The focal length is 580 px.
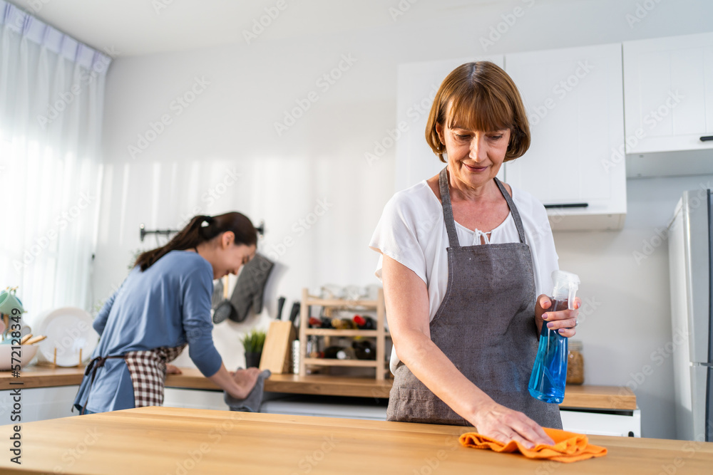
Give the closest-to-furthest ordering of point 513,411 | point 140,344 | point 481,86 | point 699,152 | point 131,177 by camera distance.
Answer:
point 513,411, point 481,86, point 140,344, point 699,152, point 131,177

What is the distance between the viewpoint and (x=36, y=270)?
10.0 ft

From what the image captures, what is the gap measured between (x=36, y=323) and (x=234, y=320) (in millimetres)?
914

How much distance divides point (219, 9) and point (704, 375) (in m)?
2.68

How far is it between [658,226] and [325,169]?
1.61m

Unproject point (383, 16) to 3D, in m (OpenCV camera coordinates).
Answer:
(0.14, -1.13, 2.98)

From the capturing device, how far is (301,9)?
2.96 m

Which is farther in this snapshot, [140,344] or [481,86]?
[140,344]

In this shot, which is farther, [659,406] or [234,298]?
[234,298]

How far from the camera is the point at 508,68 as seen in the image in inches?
99.5

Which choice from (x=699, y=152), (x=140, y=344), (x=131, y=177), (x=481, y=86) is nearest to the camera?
(x=481, y=86)

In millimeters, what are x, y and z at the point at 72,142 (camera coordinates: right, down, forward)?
(-1598, -533, 3273)

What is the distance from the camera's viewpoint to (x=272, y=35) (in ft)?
10.6

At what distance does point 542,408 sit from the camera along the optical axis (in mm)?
1170

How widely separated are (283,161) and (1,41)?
4.97 feet

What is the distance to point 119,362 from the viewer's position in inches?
74.7

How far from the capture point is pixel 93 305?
338 centimetres

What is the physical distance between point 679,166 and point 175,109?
2663 mm

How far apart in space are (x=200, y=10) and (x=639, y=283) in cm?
250

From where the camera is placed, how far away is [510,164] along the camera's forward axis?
97.0 inches

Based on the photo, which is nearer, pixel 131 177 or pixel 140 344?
pixel 140 344

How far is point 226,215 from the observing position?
7.46ft

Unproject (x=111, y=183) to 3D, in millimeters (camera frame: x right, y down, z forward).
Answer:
(-1473, -326, 3500)
